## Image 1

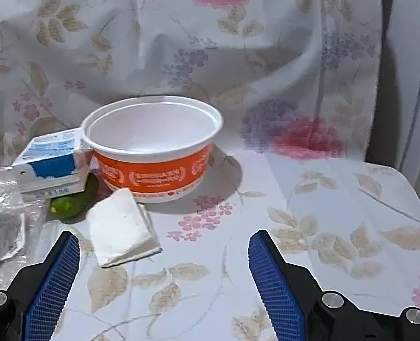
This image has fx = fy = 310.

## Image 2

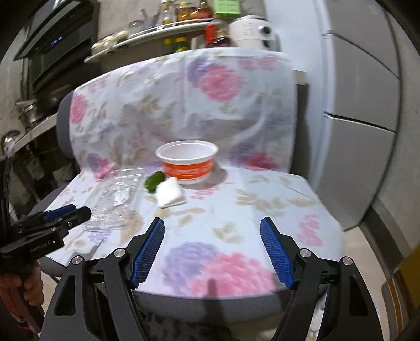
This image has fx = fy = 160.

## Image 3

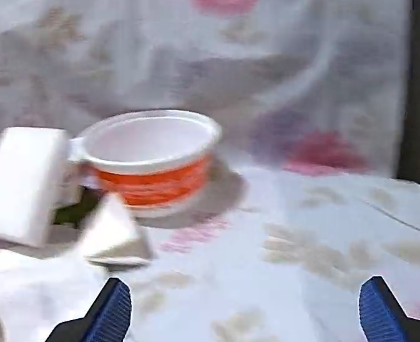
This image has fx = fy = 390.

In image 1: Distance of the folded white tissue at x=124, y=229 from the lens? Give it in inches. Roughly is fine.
10
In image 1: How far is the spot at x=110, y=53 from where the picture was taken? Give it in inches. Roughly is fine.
13
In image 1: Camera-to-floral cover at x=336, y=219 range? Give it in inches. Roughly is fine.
11
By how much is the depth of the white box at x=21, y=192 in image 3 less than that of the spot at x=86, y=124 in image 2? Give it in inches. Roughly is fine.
4
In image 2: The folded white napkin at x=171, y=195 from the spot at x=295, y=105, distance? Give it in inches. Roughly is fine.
15
